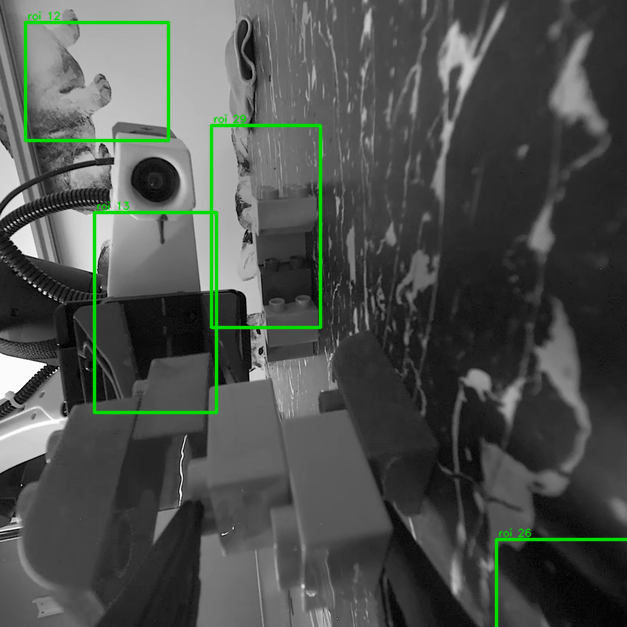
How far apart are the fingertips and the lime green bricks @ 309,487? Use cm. 2.5
